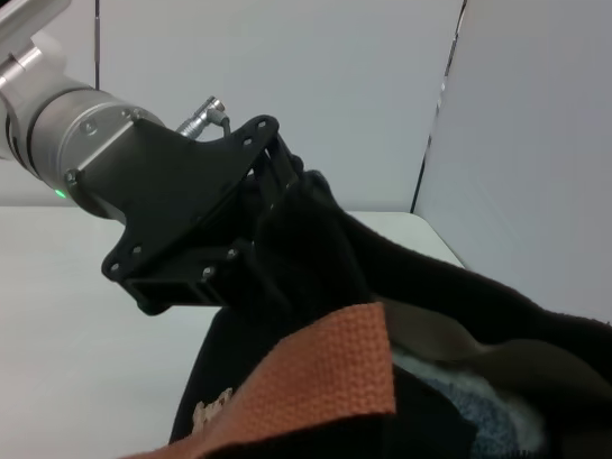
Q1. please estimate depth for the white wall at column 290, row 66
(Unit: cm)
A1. Seen from the camera, the white wall at column 290, row 66 lies at a depth of 77.5 cm.

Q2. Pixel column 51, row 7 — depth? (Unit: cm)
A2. Along the camera's viewing axis, pixel column 51, row 7 is 32.5 cm out.

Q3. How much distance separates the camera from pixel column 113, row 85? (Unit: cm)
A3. The depth of pixel column 113, row 85 is 73.4 cm.

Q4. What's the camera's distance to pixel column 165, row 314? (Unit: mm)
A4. Relative to the camera, pixel column 165, row 314 sits at a depth of 622 mm.

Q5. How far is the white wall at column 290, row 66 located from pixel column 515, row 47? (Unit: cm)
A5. The distance separating the white wall at column 290, row 66 and pixel column 515, row 47 is roughly 24.5 cm.

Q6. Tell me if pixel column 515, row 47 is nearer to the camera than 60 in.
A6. Yes.

